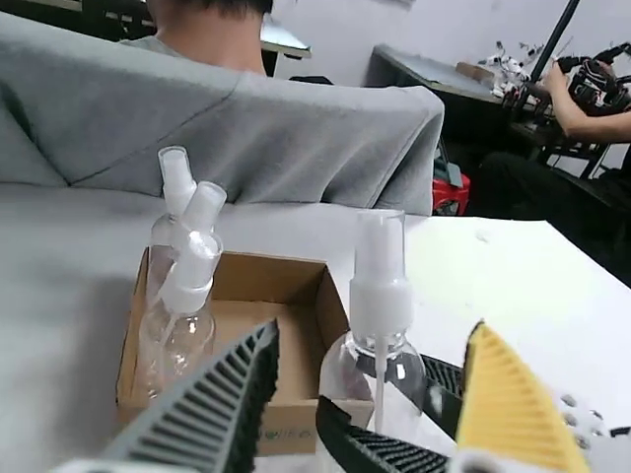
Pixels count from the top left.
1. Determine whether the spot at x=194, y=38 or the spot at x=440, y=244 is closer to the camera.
The spot at x=194, y=38.
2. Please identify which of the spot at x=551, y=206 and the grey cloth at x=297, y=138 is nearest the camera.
The grey cloth at x=297, y=138.
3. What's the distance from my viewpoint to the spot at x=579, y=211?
151.3 cm.
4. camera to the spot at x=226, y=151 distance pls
41.4 cm.
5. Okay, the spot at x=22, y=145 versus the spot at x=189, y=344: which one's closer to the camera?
The spot at x=189, y=344.
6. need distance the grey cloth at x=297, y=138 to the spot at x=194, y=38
15.4 cm.
